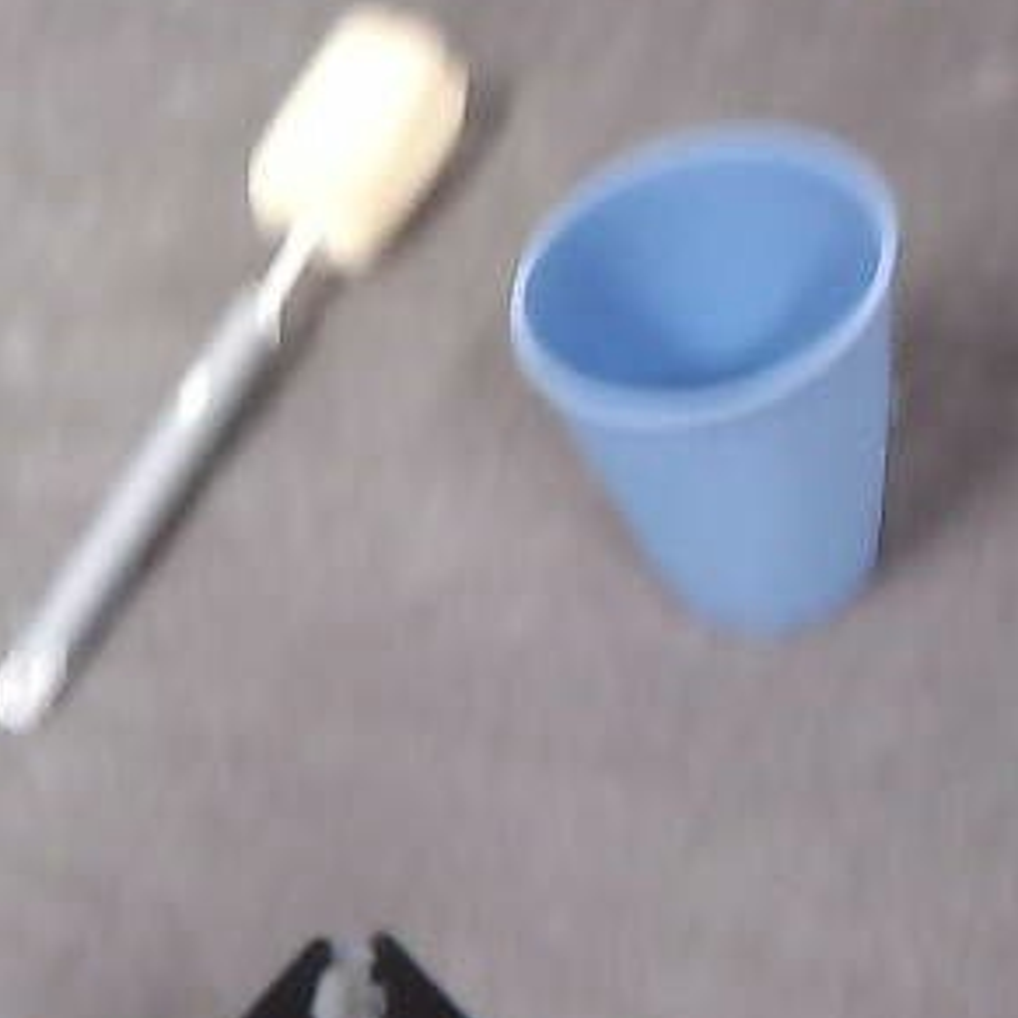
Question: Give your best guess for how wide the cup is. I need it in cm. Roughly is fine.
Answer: 8 centimetres

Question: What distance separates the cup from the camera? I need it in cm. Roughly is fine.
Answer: 39 centimetres

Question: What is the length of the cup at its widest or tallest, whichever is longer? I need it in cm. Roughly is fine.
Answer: 12 centimetres

